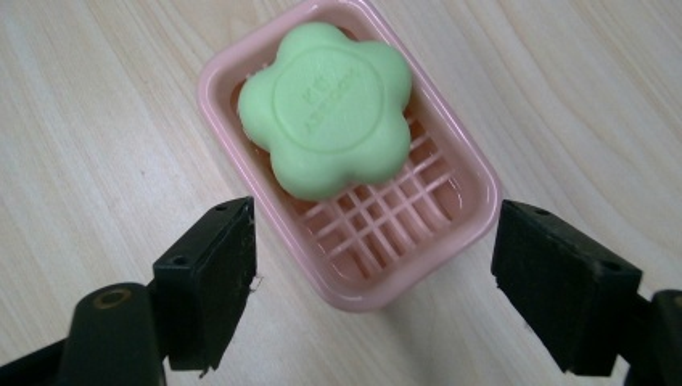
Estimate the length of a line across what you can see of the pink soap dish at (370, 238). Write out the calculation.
Physical size ≈ 11.9 cm
Edge pixels: (263, 28), (431, 269)
Size in pixels = √((431 - 263)² + (269 - 28)²) = 294 px
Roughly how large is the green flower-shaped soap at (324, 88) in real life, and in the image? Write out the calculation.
Physical size ≈ 6.3 cm
Edge pixels: (324, 24), (324, 197)
Size in pixels = 197 - 24 = 173 px
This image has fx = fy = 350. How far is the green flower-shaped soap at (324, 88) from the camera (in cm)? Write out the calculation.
Depth = focal length × physical size / size in pixels = 350 × 6.3 / 173 = 12.7 cm
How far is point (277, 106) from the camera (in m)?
0.12
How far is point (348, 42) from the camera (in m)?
0.13
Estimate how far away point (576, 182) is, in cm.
16.9
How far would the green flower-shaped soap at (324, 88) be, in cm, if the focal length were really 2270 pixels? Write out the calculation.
Depth = focal length × physical size / size in pixels = 2270 × 6.3 / 173 = 82.7 cm
